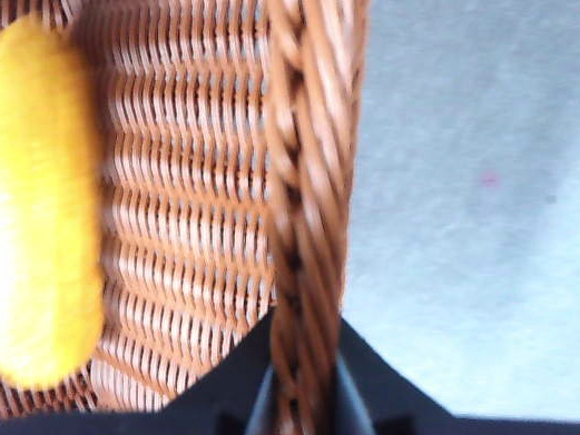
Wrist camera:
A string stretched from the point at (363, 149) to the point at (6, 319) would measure 8.6 in.
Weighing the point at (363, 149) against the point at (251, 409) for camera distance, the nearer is the point at (251, 409).
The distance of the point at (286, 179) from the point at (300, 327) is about 1.1 in.
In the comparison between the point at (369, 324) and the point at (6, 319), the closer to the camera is the point at (6, 319).
